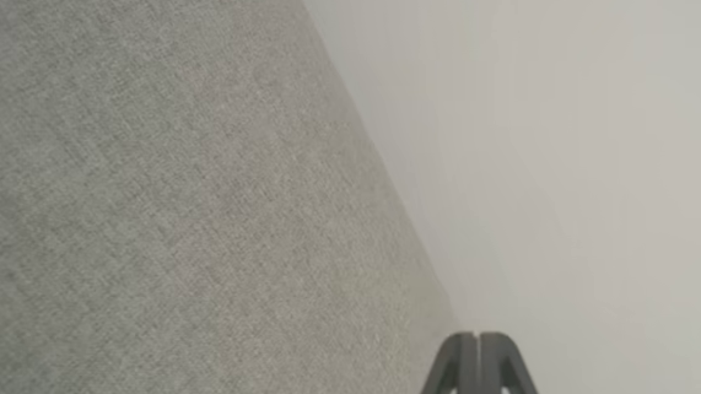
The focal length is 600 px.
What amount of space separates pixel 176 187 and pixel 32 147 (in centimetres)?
5.0

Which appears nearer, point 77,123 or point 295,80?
point 77,123

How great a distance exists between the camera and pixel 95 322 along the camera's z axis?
0.618 feet

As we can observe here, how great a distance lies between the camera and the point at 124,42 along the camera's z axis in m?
0.242

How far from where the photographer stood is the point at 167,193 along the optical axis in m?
0.229

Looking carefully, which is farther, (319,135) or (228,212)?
(319,135)

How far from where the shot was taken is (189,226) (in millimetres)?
232

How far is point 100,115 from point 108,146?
1.1cm

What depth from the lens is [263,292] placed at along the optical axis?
0.250m

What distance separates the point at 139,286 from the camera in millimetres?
205

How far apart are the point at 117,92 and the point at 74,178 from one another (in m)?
0.042

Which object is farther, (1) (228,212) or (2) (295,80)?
(2) (295,80)

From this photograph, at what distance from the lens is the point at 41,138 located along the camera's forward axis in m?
0.198

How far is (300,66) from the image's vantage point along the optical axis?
370mm

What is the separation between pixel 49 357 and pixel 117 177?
0.206ft

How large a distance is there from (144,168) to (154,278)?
1.54 inches

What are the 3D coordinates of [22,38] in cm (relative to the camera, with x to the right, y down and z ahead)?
(-9.5, -4.6, 20.6)

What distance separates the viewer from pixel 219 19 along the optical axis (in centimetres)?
30.5

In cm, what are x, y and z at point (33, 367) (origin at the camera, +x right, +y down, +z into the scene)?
(-8.0, 4.4, 17.0)

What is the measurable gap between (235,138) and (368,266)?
0.351ft

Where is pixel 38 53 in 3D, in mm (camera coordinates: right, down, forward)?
(-92, -43, 209)
